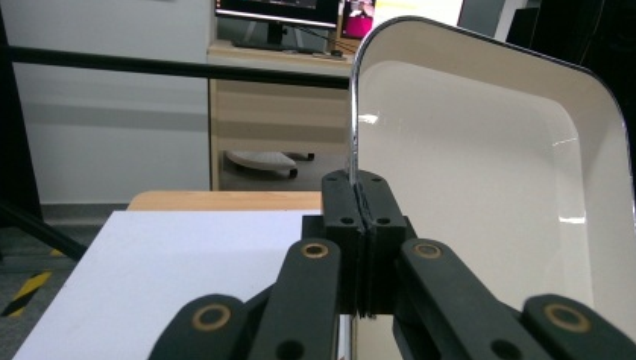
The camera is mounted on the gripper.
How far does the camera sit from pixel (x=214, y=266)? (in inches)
12.5 inches
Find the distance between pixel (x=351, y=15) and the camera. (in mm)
1598 millimeters
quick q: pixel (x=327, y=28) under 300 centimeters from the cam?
yes
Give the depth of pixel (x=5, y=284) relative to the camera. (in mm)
1036 millimeters
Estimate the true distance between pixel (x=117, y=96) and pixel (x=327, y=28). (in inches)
38.8 inches
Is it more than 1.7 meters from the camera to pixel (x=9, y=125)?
no
